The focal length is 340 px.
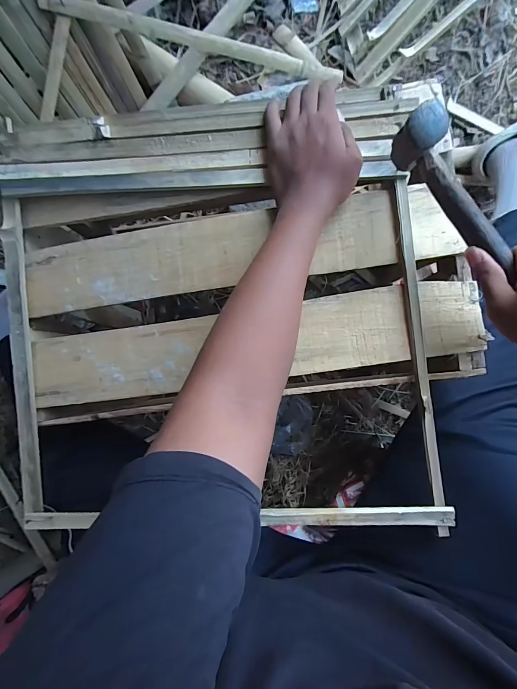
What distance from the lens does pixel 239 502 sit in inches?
8.88

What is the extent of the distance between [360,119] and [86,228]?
0.486 m

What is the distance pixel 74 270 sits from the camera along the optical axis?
46.8cm

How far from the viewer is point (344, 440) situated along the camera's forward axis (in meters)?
0.738

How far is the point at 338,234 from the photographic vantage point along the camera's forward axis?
0.430 metres

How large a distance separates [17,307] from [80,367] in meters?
0.107

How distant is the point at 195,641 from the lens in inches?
6.67

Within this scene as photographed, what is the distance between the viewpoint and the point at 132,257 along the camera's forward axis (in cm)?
46.6

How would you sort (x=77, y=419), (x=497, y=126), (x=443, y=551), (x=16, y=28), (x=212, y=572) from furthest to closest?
(x=497, y=126) → (x=16, y=28) → (x=77, y=419) → (x=443, y=551) → (x=212, y=572)

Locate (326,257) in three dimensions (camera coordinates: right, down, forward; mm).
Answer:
(85, -106, 433)

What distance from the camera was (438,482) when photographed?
37.9cm

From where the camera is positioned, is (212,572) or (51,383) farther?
(51,383)

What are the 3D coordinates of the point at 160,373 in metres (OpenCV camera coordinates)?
(-0.125, 0.039, 0.445)

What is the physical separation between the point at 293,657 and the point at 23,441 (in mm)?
405

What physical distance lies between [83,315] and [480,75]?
36.63 inches

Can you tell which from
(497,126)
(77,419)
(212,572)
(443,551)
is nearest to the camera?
(212,572)

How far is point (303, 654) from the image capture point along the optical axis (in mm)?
231

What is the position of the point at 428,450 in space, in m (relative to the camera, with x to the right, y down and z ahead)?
(0.198, 0.124, 0.386)

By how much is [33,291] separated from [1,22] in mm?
486

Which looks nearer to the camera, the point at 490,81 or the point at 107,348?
the point at 107,348

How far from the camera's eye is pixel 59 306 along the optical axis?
47.2 cm

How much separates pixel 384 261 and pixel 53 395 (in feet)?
1.509
